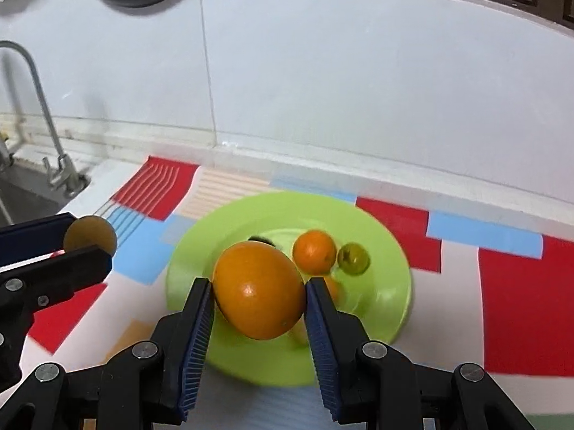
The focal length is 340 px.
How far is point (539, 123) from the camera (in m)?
0.25
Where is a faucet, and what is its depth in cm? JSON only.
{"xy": [64, 175], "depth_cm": 43.8}
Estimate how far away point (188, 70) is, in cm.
37.7
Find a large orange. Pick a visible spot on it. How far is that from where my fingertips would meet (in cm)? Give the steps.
Where the fingertips would meet: pixel (261, 289), depth ≈ 12.9 cm
Large orange: pixel (258, 285), depth ≈ 10.4 cm
Forward = object depth - fingertip depth = 10.4 - 12.9 = -2.5 cm
Right of the fingertips ≈ -0.1 cm
Down from the fingertips ≈ -0.8 cm
Straight-line distance = √(forward² + right² + down²) = √((-2.5)² + (-0.1)² + (-0.8)²) = 2.6 cm
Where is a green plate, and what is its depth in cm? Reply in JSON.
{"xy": [378, 295], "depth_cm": 26.5}
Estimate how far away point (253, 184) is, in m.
0.40
